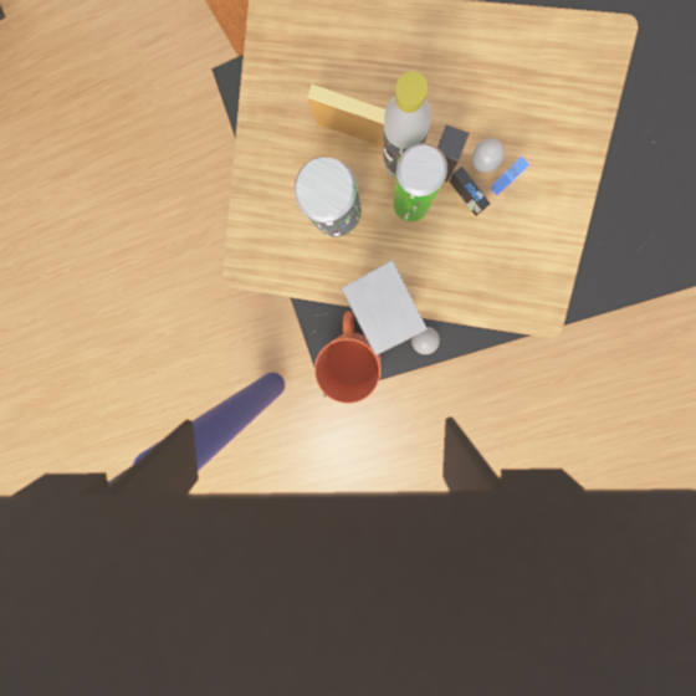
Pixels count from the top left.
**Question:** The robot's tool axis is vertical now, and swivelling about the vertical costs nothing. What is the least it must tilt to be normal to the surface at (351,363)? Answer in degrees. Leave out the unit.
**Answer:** 0

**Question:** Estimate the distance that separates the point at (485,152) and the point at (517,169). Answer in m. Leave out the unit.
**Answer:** 0.051

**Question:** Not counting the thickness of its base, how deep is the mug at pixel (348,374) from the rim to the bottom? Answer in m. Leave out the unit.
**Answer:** 0.089

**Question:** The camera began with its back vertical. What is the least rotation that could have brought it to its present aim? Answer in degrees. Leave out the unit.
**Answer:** 80

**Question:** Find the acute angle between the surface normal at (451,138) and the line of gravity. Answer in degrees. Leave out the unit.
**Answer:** 0

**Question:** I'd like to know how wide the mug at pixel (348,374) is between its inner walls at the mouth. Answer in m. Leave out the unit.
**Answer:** 0.084

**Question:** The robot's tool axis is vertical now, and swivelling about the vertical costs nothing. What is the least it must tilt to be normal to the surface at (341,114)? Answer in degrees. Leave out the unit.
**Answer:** 89

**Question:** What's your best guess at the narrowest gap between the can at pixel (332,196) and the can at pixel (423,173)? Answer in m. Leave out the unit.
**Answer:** 0.046

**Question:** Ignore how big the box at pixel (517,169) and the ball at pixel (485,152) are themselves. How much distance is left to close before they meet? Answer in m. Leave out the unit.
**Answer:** 0.013

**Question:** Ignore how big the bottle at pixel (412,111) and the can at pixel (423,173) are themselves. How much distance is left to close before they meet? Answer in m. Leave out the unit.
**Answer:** 0.010

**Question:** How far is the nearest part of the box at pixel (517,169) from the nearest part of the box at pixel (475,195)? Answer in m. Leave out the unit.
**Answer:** 0.022

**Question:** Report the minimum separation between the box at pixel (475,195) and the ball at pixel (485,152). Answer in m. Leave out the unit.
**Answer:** 0.017

